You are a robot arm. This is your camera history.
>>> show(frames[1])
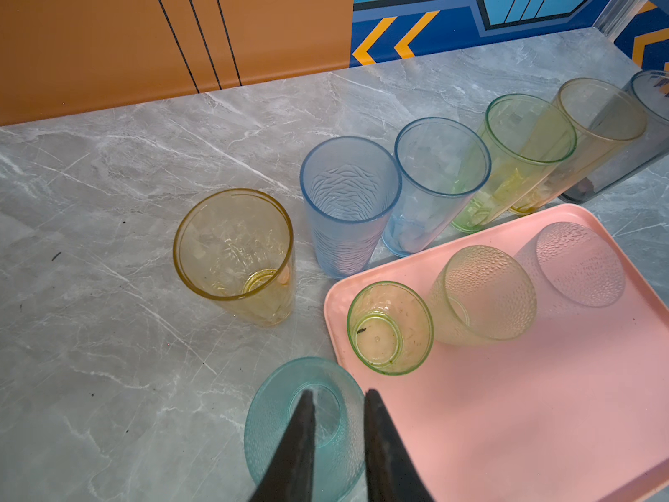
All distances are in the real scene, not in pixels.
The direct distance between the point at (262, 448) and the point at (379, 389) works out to 15 cm.
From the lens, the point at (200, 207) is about 22 cm away.
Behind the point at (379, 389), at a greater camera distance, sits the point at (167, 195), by 9 cm.
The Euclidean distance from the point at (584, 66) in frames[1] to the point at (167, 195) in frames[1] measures 76 cm.
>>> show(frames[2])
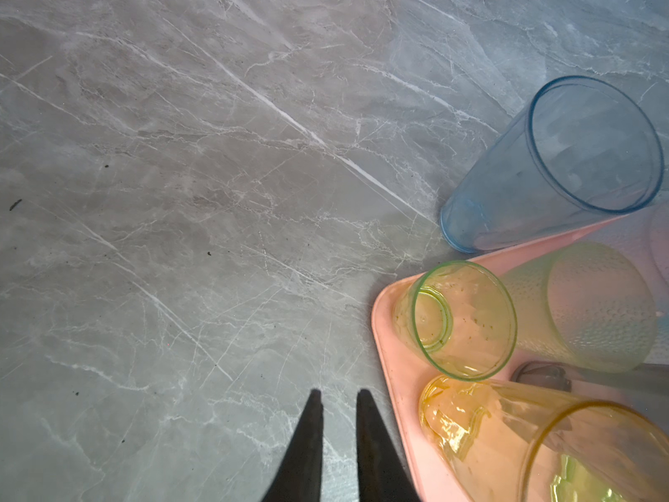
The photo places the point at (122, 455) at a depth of 22 cm.
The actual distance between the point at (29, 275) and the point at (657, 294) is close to 48 cm.
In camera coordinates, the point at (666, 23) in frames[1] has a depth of 52 cm.
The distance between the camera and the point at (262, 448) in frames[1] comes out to 18 cm.
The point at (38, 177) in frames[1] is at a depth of 39 cm.
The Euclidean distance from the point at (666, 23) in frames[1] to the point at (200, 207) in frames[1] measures 89 cm.
